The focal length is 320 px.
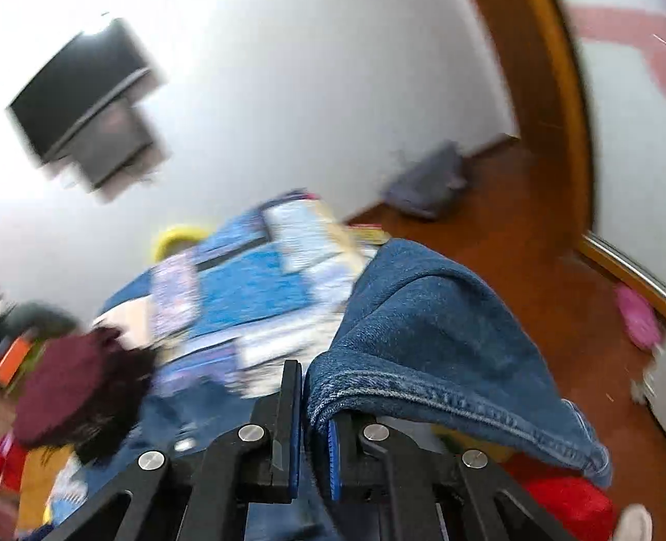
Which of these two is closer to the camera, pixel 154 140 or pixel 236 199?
pixel 154 140

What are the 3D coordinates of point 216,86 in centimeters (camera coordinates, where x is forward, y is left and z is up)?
(122.0, 51.2, 86.3)

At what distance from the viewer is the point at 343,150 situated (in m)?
1.576

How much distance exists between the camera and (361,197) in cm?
174.3

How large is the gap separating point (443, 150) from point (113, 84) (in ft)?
5.234

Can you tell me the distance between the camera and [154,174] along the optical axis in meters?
1.321

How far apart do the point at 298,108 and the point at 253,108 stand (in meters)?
0.216

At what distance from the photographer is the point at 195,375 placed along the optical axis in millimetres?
492

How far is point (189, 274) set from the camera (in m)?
0.787

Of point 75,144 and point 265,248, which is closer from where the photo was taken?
point 265,248

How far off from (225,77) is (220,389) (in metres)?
1.369

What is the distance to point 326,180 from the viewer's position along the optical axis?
5.353 feet

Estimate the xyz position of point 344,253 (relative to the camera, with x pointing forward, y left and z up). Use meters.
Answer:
(0.699, -0.024, 0.037)

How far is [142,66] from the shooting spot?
0.999 meters

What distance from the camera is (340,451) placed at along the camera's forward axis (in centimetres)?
7.3

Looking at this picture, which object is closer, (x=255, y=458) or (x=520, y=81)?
(x=255, y=458)

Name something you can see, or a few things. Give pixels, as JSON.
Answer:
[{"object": "red cushion", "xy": [568, 508]}]

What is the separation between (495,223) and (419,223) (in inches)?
15.21
